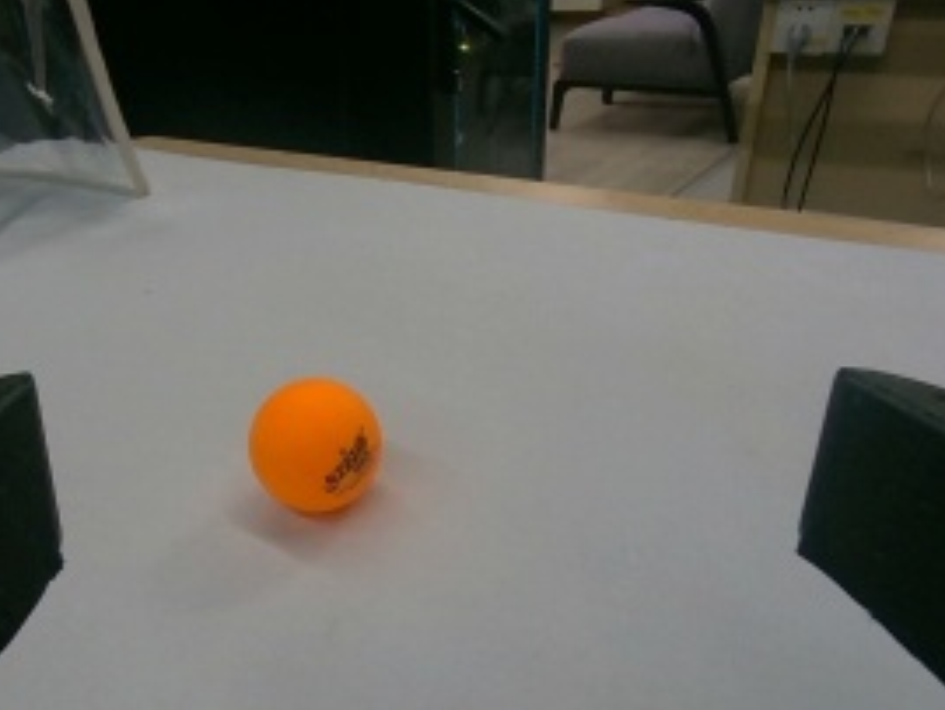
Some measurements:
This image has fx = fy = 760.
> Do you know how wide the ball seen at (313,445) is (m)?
0.039
